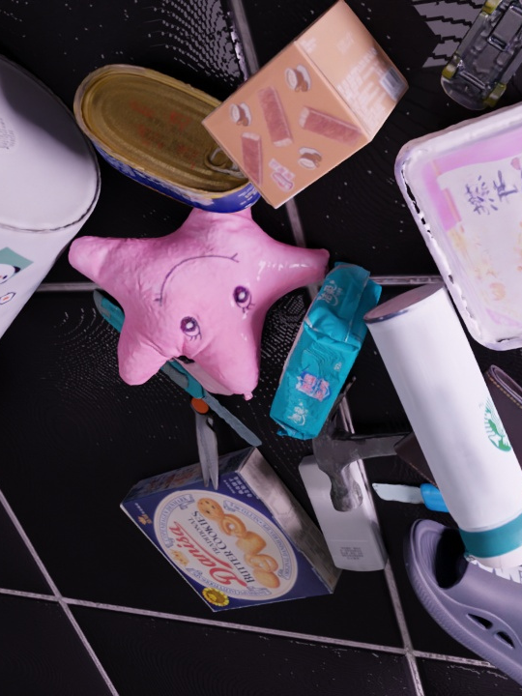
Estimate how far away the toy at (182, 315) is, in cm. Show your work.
Edge pixels: (69, 261), (328, 261)
Physical span ≈ 20.8 cm
Span in the image = 328 − 69 = 259 px
Focal length ≈ 890 px
Depth = focal length × physical span / span in the image = 890 × 20.8 / 259 = 71.5 cm
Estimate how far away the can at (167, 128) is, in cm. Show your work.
Edge pixels: (73, 108), (260, 195)
Physical span ≈ 15.4 cm
Span in the image = √((260 − 73)² + (195 − 108)²) = 206 px
Depth = focal length × physical span / span in the image = 890 × 15.4 / 206 = 66.5 cm
